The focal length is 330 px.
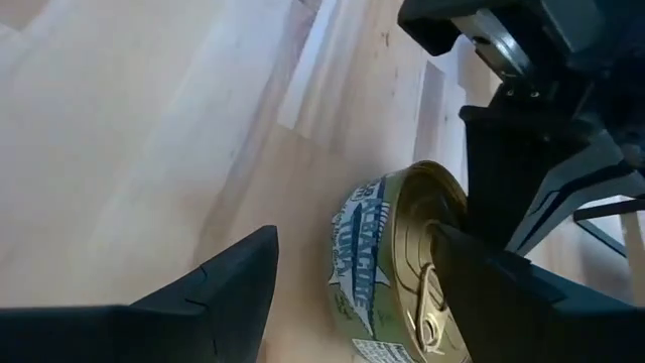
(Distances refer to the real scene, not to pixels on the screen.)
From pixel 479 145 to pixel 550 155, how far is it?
32 millimetres

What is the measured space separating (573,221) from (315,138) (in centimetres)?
27.1

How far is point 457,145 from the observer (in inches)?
9.11

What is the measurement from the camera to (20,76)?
109 millimetres

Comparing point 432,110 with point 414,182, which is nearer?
point 414,182

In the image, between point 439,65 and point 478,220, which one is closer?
point 478,220

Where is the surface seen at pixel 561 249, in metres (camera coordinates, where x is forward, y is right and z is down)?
(0.271, 0.195, 0.057)

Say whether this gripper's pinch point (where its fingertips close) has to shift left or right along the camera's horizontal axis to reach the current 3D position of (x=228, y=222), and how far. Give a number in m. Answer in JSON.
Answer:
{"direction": "left", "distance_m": 0.052}

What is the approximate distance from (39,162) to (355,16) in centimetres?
18.4

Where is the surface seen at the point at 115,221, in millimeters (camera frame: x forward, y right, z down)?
(112, -74, 14)

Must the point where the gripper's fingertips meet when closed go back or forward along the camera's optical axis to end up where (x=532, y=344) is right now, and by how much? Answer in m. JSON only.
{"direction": "back", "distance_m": 0.048}

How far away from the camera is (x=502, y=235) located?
140 millimetres

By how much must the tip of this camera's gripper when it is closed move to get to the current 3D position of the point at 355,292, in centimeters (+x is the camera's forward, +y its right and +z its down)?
(1.0, -0.1, 2.2)

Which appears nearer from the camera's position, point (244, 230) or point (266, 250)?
point (266, 250)

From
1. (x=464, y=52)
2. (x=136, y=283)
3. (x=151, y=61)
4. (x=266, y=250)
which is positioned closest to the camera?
(x=266, y=250)

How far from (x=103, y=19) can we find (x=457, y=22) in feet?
0.44

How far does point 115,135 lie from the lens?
119 mm

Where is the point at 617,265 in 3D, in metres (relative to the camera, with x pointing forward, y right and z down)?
(0.318, 0.283, 0.083)

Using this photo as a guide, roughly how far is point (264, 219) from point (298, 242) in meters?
0.02

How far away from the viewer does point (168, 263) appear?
0.385 feet

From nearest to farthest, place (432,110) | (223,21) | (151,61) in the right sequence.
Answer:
(151,61)
(223,21)
(432,110)

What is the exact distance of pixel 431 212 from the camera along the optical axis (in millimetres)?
137

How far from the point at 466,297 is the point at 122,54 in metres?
0.15

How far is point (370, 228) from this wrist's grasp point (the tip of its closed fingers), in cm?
1.4

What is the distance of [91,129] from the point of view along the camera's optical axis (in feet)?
0.38

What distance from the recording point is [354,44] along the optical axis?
0.20 m

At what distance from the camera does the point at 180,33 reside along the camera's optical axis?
0.14m
